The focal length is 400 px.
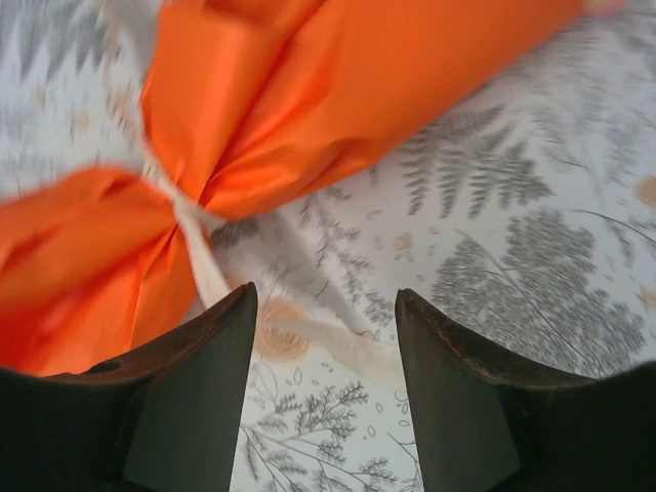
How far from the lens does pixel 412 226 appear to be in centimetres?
25.3

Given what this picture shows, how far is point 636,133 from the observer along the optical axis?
0.252 m

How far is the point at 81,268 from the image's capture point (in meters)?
0.196

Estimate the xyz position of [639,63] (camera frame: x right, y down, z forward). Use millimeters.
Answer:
(196, -115, 253)

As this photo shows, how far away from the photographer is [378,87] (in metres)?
0.193

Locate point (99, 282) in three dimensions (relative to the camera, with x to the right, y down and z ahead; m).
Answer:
(-0.115, 0.019, 0.200)

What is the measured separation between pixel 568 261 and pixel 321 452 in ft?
0.639

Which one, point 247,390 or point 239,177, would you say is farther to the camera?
point 247,390

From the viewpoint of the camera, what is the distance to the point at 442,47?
19.1 centimetres

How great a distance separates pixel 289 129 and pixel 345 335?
13.0cm

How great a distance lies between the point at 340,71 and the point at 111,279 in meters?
0.152

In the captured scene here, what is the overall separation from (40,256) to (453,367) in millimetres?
200

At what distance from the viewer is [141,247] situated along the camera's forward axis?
0.202 metres

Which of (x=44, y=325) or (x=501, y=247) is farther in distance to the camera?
(x=501, y=247)

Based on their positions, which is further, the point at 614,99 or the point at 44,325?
the point at 614,99

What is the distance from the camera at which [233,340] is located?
0.372 ft

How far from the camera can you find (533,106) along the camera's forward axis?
0.254 m

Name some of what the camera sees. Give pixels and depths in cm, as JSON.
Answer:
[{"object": "paper", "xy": [359, 92], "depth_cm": 19.2}]
